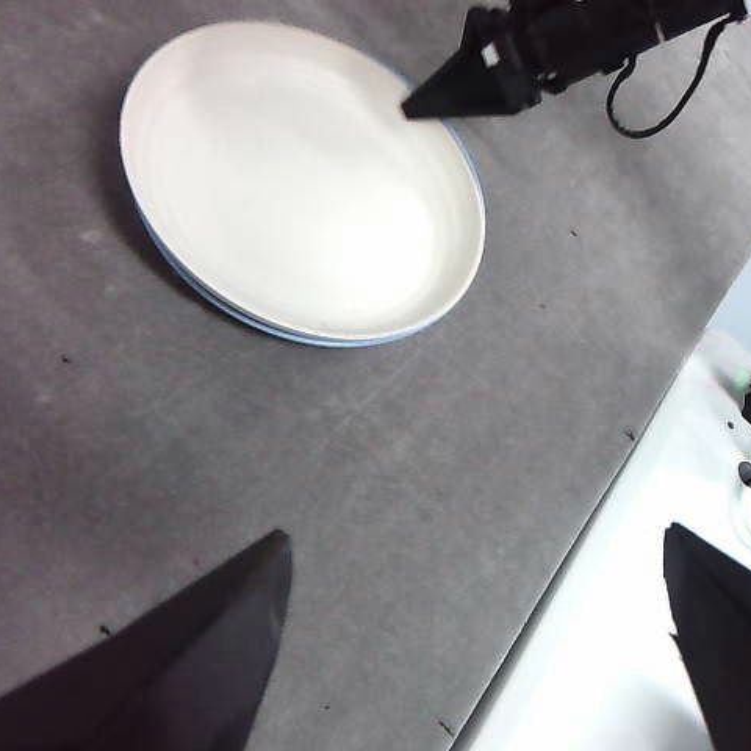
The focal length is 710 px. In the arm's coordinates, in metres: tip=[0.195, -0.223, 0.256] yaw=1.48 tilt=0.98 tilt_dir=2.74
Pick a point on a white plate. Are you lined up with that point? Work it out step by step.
White plate: pixel (319, 215)
Spot straight below the gripper: (256, 708)
Error right in the image ≈ -0.008 m (measured in the arm's xy plane; from this camera angle, the point appears right of the landing spot)
Error up in the image ≈ 0.267 m
Image right, in the arm's axes = (cos(yaw), sin(yaw)) = (cos(1.48), sin(1.48)) = (0.091, 0.996)
Image up, in the arm's axes = (-sin(yaw), cos(yaw)) = (-0.996, 0.091)
Move = error right × image right + error up × image up = -0.008 × (0.091, 0.996) + 0.267 × (-0.996, 0.091) = (-0.267, 0.016) m
Goal = tip + move = (0.195, -0.223) + (-0.267, 0.016) = (-0.072, -0.207) m
Distance to move = √((-0.267)² + 0.016²) = 0.267 m
Lined up (within 0.02 m)? 0.267 ≥ 0.02, so no
